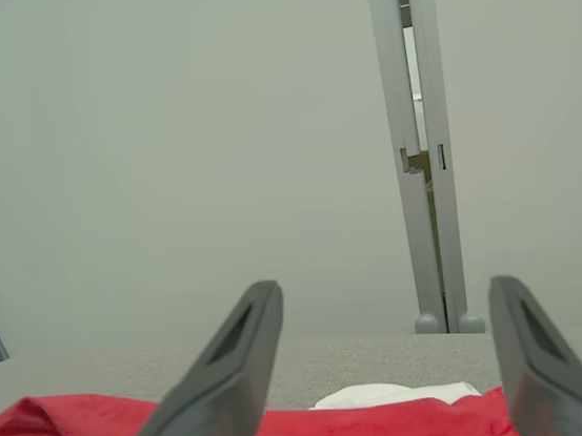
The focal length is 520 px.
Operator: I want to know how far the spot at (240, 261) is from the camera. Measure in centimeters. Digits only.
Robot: 90
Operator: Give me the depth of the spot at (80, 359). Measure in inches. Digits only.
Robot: 24
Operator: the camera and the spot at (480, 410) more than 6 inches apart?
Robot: yes
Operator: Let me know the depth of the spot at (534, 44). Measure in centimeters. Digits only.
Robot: 62
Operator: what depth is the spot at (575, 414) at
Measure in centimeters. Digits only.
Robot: 7
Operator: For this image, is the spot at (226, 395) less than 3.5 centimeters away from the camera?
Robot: no
